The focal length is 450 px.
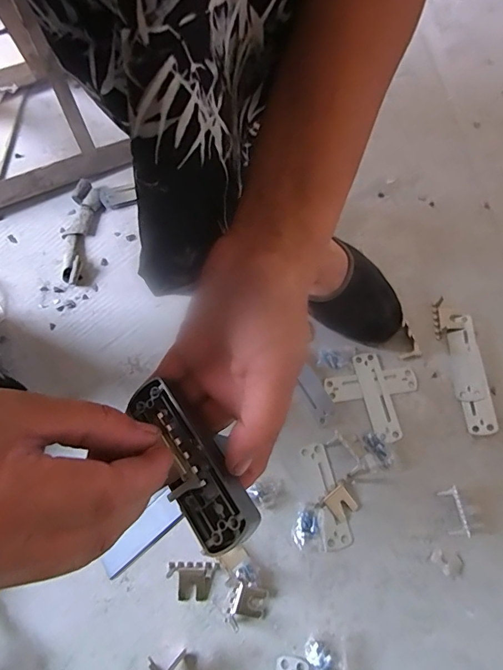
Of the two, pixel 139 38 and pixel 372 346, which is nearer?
pixel 139 38

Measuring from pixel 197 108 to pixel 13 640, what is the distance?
45.8 cm

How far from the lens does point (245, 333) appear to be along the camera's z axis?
0.693 feet

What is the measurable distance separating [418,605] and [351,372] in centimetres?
21.7

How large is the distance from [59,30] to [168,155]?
0.082 m

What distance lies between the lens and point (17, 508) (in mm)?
155

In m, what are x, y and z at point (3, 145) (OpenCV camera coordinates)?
(-0.364, -0.279, 0.654)

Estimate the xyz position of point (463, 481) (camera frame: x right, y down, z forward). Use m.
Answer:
(0.203, 0.140, 0.427)

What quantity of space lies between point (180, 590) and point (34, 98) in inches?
27.09

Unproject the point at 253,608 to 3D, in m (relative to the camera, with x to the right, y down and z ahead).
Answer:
(0.002, 0.237, 0.387)

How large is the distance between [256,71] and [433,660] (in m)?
0.459

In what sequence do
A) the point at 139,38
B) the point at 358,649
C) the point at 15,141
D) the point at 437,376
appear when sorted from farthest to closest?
the point at 15,141
the point at 437,376
the point at 358,649
the point at 139,38

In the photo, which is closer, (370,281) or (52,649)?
(52,649)

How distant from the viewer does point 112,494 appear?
0.564 feet

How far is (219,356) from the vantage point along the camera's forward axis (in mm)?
252

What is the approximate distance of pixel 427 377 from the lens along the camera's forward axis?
18.49 inches

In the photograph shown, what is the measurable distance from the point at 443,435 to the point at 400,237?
0.244 m

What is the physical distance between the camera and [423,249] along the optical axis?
1.762ft

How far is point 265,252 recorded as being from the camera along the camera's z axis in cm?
21.5

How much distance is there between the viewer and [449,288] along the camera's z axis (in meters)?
0.508

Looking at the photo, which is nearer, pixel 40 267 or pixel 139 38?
pixel 139 38

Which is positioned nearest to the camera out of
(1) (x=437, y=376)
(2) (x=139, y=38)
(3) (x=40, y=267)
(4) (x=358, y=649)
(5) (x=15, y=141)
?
(2) (x=139, y=38)

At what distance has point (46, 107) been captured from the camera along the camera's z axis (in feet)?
2.167
